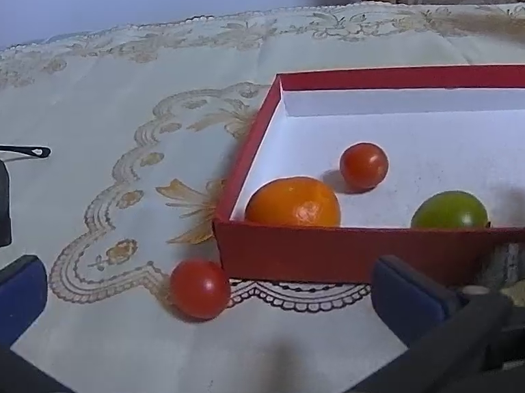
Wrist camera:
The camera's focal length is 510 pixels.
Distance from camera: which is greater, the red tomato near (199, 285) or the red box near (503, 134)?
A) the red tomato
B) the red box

B) the red box

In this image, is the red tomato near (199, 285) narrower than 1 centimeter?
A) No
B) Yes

A) No

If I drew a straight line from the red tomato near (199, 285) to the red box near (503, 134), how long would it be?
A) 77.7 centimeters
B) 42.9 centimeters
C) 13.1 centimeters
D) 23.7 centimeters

D) 23.7 centimeters

